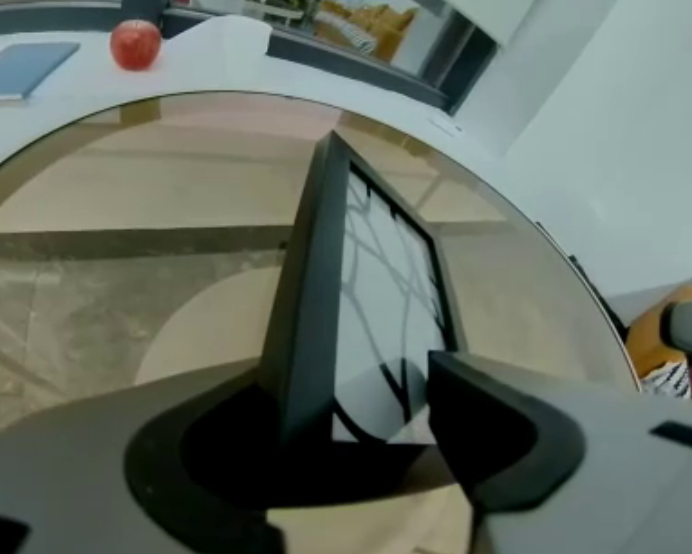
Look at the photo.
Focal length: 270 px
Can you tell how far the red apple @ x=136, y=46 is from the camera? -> approx. 250 millimetres
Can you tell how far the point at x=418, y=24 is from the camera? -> approx. 761 millimetres
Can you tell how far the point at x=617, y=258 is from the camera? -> approx. 1129 millimetres
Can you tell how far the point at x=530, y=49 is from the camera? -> approx. 502 millimetres
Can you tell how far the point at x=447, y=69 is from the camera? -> approx. 731 millimetres
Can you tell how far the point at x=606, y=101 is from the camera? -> approx. 599 millimetres
